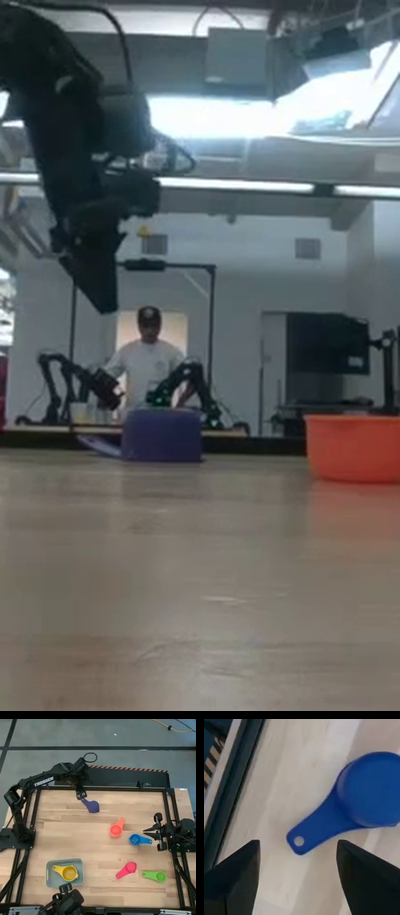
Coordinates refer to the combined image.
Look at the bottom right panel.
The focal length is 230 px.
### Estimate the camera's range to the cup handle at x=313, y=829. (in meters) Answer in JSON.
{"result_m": 0.252}

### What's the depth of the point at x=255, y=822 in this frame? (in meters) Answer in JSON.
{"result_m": 0.257}

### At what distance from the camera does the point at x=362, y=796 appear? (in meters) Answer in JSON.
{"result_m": 0.220}

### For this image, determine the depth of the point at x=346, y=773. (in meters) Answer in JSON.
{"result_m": 0.229}

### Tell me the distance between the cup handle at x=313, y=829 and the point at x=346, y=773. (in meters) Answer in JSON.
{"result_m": 0.068}

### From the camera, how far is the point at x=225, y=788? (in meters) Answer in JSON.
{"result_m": 0.248}

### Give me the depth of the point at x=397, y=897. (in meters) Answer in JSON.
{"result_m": 0.064}

